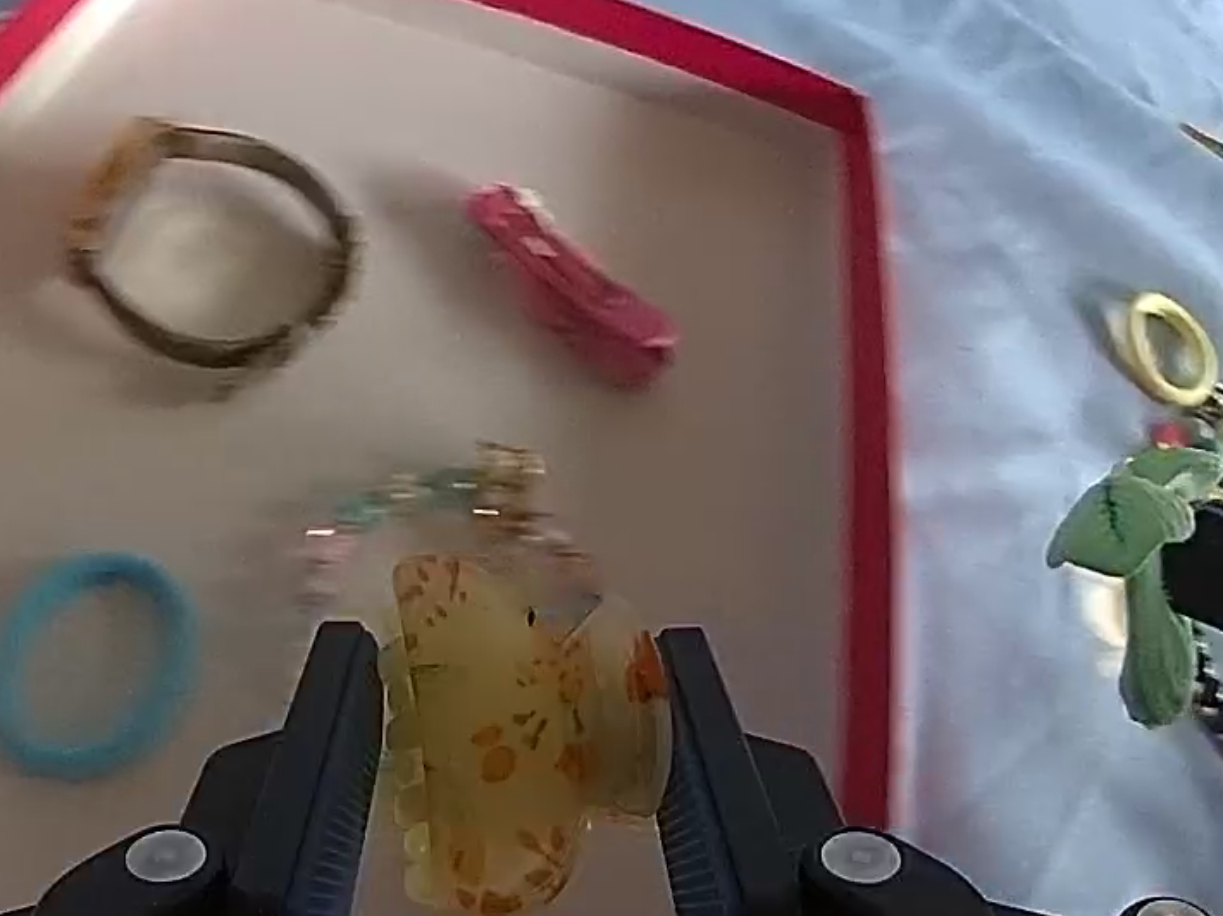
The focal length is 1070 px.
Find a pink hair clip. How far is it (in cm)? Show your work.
Pixel: (572, 293)
Edges: (470, 199), (660, 370)
Apparent size = √((660 − 470)² + (370 − 199)²) = 256 px
Actual size ≈ 5.9 cm
Distance = focal length × actual size / apparent size = 1070 × 5.9 / 256 = 24.7 cm
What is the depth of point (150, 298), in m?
0.213
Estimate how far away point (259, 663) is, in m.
0.174
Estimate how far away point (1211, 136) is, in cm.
37.4
